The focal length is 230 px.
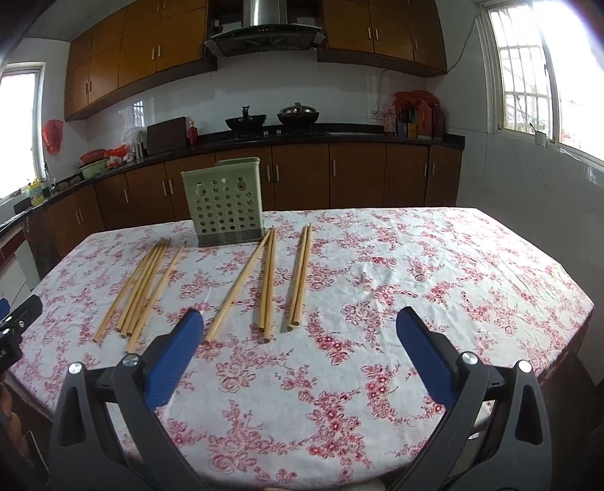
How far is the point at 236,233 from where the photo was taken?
0.405m

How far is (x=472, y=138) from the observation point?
4.335 feet

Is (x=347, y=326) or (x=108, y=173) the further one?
(x=108, y=173)

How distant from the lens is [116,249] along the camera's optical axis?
1.338 ft

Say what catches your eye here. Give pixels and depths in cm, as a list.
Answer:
- pale green perforated utensil holder (224, 201): 37.1 cm
- table (434, 272): 30.9 cm

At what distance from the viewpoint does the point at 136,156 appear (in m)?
1.660

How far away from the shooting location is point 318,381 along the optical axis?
179 mm

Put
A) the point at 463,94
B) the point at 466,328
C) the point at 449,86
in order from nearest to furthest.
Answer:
the point at 466,328 → the point at 463,94 → the point at 449,86

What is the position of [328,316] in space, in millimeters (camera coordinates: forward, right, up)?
(250, 31, -78)

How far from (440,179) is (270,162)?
1.336 m

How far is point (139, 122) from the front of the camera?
1.596 metres

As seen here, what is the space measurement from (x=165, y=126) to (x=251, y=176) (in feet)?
6.401

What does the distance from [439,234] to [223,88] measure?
202.6 centimetres

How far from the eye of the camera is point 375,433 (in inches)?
5.08

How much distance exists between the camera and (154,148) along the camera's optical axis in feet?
5.483

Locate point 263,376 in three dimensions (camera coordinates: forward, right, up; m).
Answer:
(0.184, -0.034, -0.117)

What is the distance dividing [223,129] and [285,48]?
916 mm
